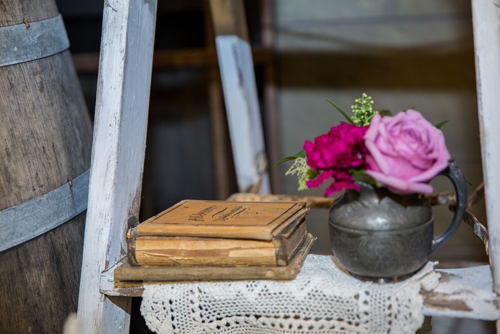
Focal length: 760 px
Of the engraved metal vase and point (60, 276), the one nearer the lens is the engraved metal vase.
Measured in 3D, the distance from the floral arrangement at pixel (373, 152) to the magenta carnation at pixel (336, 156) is 3.9 cm.
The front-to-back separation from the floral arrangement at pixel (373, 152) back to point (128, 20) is 12.0 cm.
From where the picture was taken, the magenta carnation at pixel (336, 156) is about 72.4 cm away.
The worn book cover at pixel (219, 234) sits 76.3 cm from the camera.
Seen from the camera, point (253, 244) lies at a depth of 75.6 cm.
